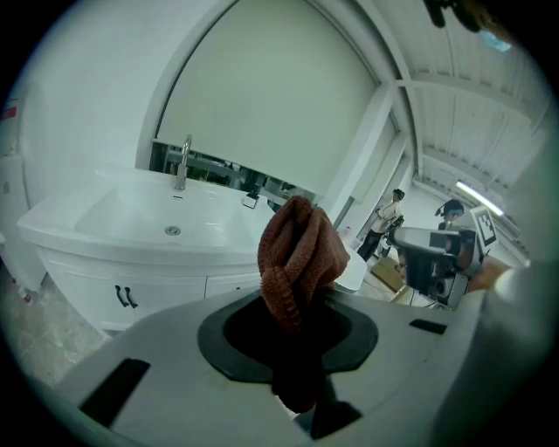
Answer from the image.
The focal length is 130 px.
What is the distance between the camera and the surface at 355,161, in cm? 113.4 centimeters
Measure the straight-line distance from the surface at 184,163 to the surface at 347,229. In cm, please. 210.8 centimeters
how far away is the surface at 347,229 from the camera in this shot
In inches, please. 76.6 inches
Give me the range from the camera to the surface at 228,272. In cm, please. 41.4 centimeters
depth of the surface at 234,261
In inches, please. 13.6 inches
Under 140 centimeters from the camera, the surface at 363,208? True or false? False
